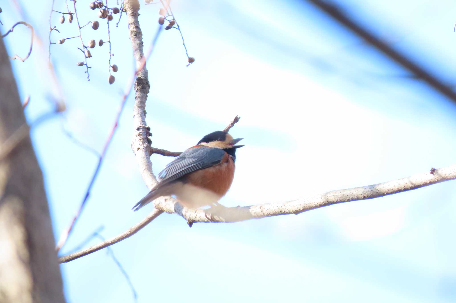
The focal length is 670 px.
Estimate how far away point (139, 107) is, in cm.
68.0
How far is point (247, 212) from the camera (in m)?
0.514
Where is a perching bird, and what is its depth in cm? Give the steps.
Location: (198, 172)
Edge pixels: (135, 211), (242, 138)
Apparent size = √((242 − 135)² + (211 − 138)²) = 130 px
Real size ≈ 13.3 cm
Depth = focal length × real size / apparent size = 670 × 13.3 / 130 = 68.5 cm
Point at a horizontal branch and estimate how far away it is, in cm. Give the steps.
Location: (112, 239)
Edge pixels: (59, 262), (162, 212)
Apparent size = √((162 − 59)² + (262 − 212)²) = 114 px
Real size ≈ 9.7 cm
Depth = focal length × real size / apparent size = 670 × 9.7 / 114 = 57.0 cm
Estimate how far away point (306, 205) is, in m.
0.479
